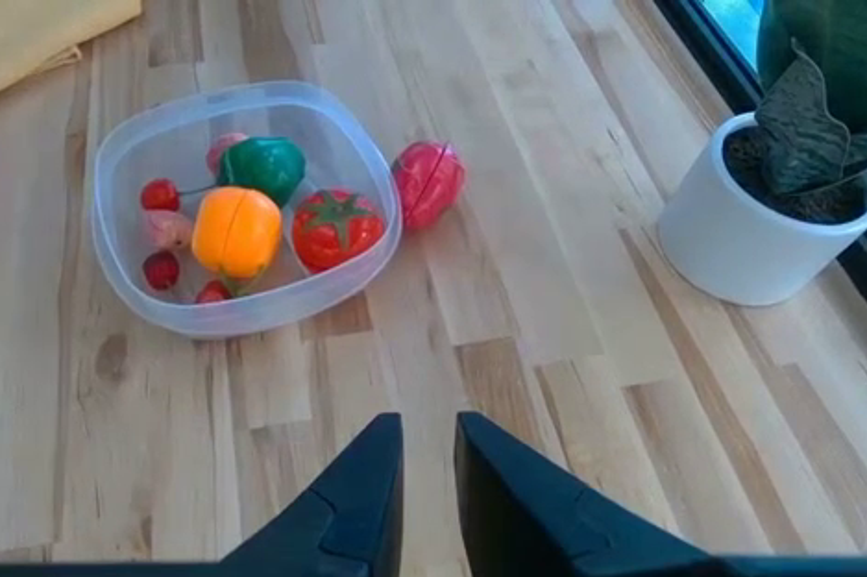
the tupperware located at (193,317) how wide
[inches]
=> 7.1
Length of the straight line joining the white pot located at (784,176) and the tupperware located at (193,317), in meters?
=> 0.334
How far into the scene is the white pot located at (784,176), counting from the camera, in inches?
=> 13.0
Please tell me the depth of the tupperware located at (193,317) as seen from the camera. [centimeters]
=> 32.4
